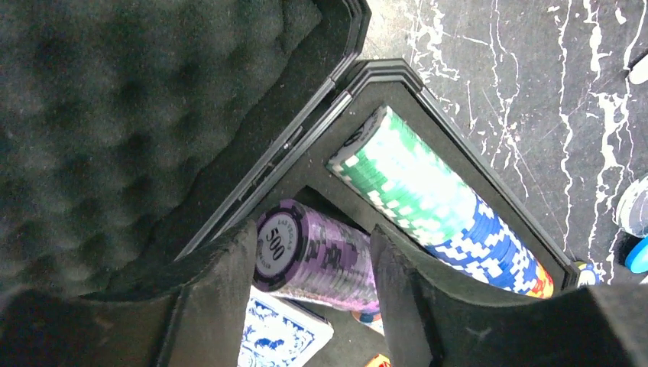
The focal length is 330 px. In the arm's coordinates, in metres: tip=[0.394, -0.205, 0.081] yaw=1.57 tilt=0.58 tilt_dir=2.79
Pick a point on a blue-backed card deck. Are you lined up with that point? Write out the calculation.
Blue-backed card deck: at (286, 332)
Where the gripper would land: (312, 225)
Error right in the image: about -0.014 m
Error up in the image: about -0.061 m
Image right, in the arm's axes = (cos(yaw), sin(yaw)) = (cos(1.57), sin(1.57)) = (0.001, 1.000)
Image up, in the arm's axes = (-sin(yaw), cos(yaw)) = (-1.000, 0.001)
Move = error right * image right + error up * image up = -0.014 * (0.001, 1.000) + (-0.061) * (-1.000, 0.001) = (0.061, -0.014) m
New position = tip + move = (0.394, -0.205) + (0.061, -0.014) = (0.455, -0.219) m
Distance to move = sqrt(0.061^2 + (-0.014)^2) = 0.063 m
Lined up (within 0.02 m)? 0.063 >= 0.02, so no
